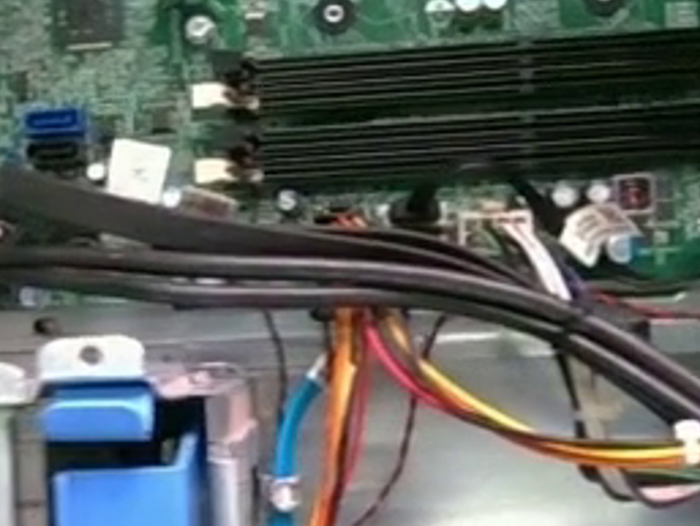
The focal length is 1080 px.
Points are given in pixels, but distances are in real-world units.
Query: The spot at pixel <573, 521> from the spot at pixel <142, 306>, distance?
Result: Approximately 14.4 cm.
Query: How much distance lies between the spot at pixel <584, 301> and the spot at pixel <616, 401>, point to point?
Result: Just about 2.8 cm.
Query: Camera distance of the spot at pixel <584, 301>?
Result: That's 25.4 cm.
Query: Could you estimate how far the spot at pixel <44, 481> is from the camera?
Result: About 17.4 cm from the camera.
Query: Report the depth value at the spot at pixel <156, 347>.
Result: The spot at pixel <156, 347> sits about 32.0 cm away.
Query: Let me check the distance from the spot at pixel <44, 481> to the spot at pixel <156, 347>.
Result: About 14.7 cm apart.
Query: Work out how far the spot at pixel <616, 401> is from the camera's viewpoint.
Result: The spot at pixel <616, 401> sits about 26.4 cm away.
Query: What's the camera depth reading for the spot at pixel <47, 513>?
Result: 17.4 cm or so.
